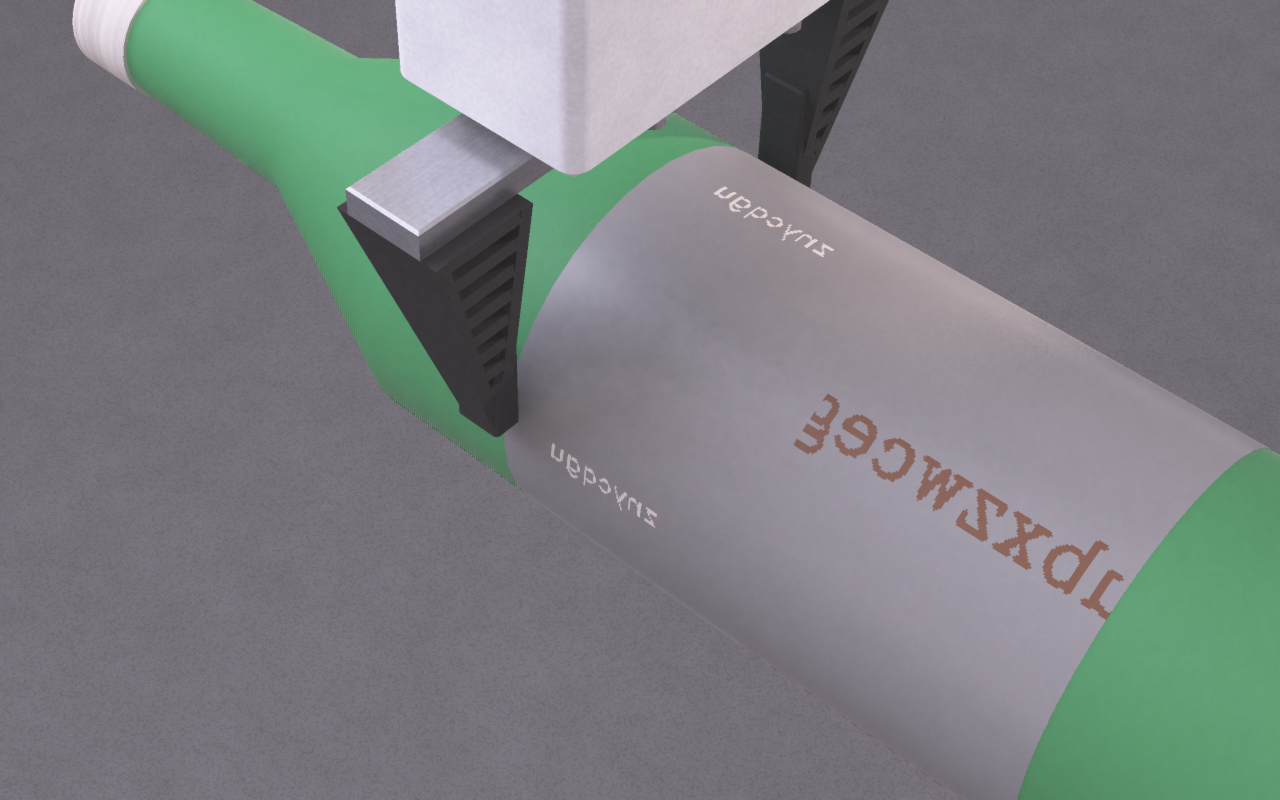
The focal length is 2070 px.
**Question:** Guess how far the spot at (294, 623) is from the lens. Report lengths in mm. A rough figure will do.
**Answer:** approximately 1762 mm

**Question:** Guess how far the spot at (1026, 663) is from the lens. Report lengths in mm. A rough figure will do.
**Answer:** approximately 312 mm

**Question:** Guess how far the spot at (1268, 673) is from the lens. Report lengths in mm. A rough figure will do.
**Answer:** approximately 296 mm

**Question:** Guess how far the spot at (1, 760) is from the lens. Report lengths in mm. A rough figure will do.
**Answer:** approximately 1662 mm

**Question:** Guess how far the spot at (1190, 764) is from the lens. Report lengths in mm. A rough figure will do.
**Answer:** approximately 299 mm

